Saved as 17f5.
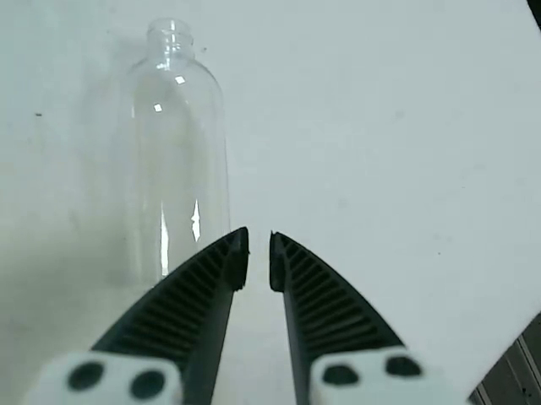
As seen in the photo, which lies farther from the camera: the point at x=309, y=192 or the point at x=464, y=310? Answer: point at x=464, y=310
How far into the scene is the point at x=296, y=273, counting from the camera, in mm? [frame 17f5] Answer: 111
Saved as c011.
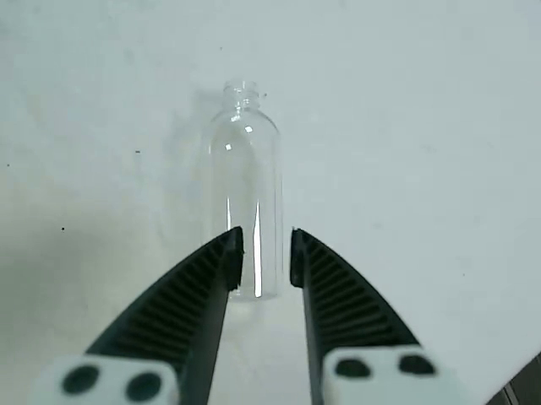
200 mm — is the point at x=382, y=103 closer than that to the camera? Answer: no
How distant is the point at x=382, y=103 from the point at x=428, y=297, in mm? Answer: 138
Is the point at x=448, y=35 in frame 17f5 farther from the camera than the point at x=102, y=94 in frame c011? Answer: yes
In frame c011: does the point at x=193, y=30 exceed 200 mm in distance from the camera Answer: yes
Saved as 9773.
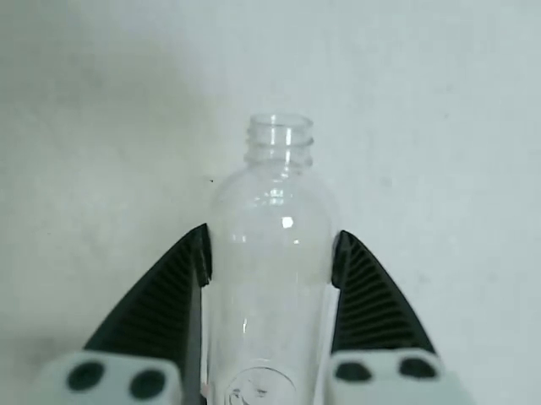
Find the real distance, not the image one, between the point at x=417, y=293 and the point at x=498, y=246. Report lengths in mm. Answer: 55
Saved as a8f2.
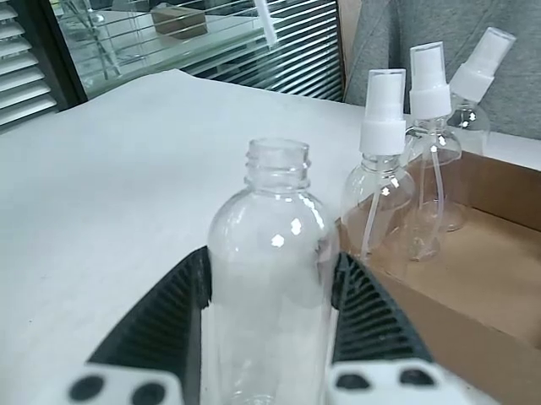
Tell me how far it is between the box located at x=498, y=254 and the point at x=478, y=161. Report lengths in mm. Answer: 71
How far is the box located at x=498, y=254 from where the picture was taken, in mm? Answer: 285
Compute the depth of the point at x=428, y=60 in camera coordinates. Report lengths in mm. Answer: 209
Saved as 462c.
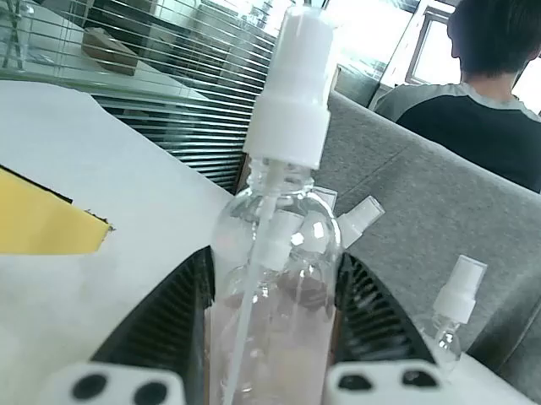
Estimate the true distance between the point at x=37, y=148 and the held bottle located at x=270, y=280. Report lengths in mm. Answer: 475
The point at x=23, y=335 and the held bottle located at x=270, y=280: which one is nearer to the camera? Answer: held bottle located at x=270, y=280
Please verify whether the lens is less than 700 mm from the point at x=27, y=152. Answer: yes
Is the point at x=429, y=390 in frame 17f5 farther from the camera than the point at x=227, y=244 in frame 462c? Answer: no
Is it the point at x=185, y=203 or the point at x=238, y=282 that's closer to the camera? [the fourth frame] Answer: point at x=238, y=282
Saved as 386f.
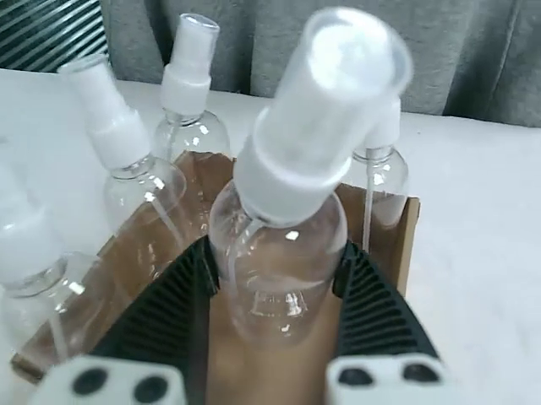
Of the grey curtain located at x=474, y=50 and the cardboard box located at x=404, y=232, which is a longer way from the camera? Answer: grey curtain
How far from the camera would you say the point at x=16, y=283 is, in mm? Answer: 111
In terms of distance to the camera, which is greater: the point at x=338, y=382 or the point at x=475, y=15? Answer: point at x=475, y=15
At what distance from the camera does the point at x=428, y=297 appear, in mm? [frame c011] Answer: 259
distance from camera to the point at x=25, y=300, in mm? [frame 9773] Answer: 236
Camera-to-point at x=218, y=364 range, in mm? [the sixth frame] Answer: 213
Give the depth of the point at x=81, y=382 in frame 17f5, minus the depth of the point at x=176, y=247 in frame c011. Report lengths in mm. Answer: -146
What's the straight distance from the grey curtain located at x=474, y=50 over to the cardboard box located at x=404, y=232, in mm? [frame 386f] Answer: 187
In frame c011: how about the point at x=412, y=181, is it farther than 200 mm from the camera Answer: yes
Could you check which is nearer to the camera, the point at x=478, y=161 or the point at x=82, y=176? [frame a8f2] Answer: point at x=478, y=161
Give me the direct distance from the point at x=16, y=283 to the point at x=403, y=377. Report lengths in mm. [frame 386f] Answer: 108
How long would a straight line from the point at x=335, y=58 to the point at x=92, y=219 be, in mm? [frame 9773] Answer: 163
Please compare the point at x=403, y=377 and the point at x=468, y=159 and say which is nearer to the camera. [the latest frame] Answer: point at x=403, y=377
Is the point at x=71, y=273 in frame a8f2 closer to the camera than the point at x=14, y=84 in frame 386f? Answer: yes
